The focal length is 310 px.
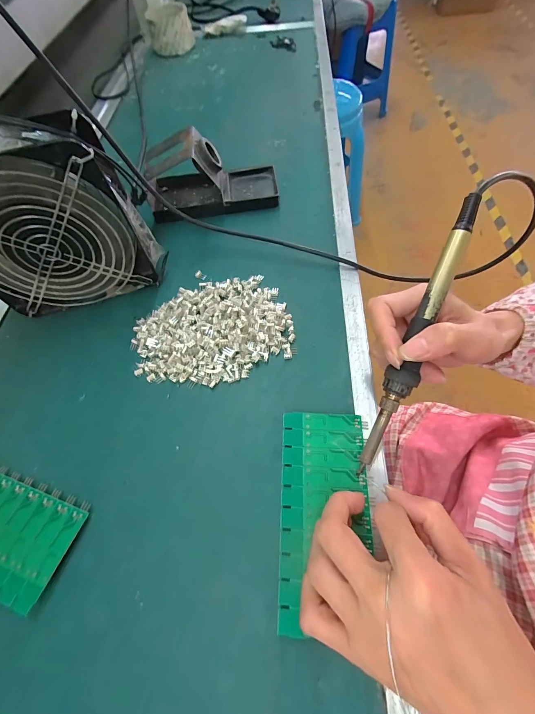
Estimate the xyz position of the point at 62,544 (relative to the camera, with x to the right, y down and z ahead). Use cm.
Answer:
(-14.5, 13.3, 21.7)

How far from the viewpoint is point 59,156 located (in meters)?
0.219

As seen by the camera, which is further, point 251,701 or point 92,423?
point 92,423

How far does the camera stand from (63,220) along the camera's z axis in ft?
0.828

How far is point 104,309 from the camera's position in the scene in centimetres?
32.9

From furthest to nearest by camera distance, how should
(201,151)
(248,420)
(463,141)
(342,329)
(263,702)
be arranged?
1. (463,141)
2. (201,151)
3. (342,329)
4. (248,420)
5. (263,702)

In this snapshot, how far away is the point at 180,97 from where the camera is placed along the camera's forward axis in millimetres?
543

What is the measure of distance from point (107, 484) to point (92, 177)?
0.787 feet

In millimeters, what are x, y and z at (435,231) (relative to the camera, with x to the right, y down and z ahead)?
(761, -567, 1378)

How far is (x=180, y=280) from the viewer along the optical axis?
0.339m

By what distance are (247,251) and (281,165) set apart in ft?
0.559

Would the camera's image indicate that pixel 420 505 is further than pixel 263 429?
No

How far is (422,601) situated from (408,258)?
146.3 cm

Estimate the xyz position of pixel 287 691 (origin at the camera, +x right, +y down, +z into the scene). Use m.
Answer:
(0.012, 0.194, 0.178)

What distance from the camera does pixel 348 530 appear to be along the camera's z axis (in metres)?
0.173

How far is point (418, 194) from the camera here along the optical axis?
1.536 metres

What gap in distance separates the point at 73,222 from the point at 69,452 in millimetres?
194

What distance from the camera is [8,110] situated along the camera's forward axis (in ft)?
2.038

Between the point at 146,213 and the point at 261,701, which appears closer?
the point at 261,701

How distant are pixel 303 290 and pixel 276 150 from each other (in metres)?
0.277

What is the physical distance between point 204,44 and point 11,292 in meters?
0.736

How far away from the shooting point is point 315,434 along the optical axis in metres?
0.239

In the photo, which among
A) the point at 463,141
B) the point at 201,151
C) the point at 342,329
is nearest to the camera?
the point at 342,329
